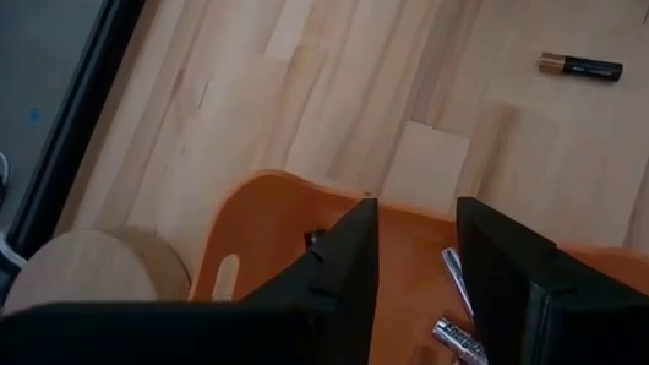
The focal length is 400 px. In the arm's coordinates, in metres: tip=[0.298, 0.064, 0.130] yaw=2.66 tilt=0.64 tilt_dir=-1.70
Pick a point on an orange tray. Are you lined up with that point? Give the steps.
Orange tray: pixel (279, 206)
Where the gripper would land if it went straight down: (449, 233)
Gap right in the picture ≈ -0.086 m
Gap up in the picture ≈ 0.014 m
Picture right, in the arm's axes = (cos(yaw), sin(yaw)) = (cos(2.66), sin(2.66)) = (-0.886, 0.463)
Picture up, in the arm's axes = (-sin(yaw), cos(yaw)) = (-0.463, -0.886)
Move = gap right × picture right + gap up × picture up = -0.086 × (-0.886, 0.463) + 0.014 × (-0.463, -0.886) = (0.070, -0.052) m
Target = tip + move = (0.298, 0.064) + (0.070, -0.052) = (0.368, 0.012) m
Distance to move = √(0.070² + (-0.052)²) = 0.087 m
Lined up (within 0.02 m)? 0.087 ≥ 0.02, so no
